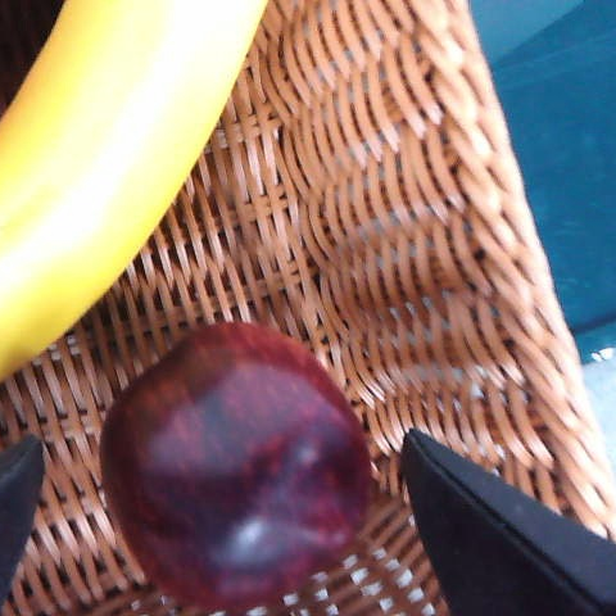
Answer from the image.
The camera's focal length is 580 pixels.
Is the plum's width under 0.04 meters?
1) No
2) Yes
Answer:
1)
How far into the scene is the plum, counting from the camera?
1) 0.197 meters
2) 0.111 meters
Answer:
2)
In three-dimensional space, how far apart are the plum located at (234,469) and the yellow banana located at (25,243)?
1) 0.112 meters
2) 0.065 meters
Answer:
2)
